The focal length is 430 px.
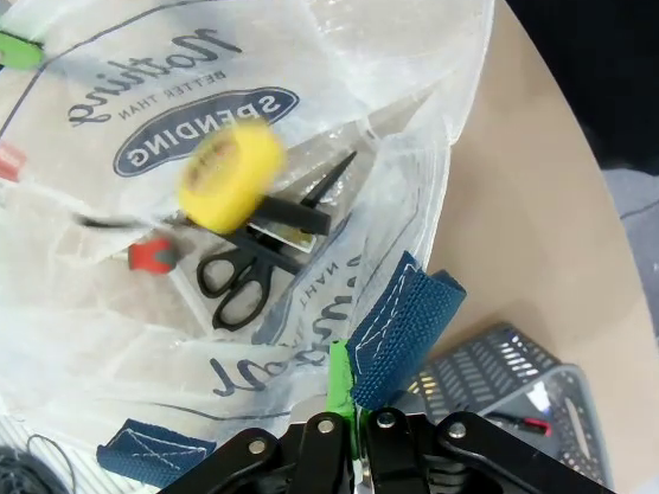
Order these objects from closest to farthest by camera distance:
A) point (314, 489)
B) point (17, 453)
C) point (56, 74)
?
point (314, 489), point (56, 74), point (17, 453)

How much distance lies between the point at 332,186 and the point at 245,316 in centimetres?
14.6

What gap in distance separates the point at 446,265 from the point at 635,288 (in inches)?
8.88

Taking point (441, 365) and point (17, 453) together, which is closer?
point (441, 365)

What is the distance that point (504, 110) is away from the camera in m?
0.356

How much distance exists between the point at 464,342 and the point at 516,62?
0.887 feet

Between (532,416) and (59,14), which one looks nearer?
(59,14)

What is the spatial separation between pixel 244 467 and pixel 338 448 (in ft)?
0.071

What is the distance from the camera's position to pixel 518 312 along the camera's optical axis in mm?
387

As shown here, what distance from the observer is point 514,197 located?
36.9 centimetres

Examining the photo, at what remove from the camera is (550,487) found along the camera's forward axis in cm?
6.9

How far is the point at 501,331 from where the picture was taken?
37.8 cm

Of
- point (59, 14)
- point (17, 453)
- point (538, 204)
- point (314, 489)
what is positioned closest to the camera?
point (314, 489)

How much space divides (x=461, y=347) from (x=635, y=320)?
0.699 feet

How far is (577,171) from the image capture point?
1.187 feet

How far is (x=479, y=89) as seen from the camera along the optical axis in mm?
354

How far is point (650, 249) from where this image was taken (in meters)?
1.301

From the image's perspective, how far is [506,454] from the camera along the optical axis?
0.081 meters

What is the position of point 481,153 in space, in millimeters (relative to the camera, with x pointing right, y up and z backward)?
(137, 84, -364)

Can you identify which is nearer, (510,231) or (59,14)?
(59,14)

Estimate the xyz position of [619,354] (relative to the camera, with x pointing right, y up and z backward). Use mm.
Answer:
(324, -117, -391)

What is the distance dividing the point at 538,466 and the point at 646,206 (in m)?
1.658

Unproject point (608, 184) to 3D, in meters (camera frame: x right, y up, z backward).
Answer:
(0.975, 0.223, -1.269)
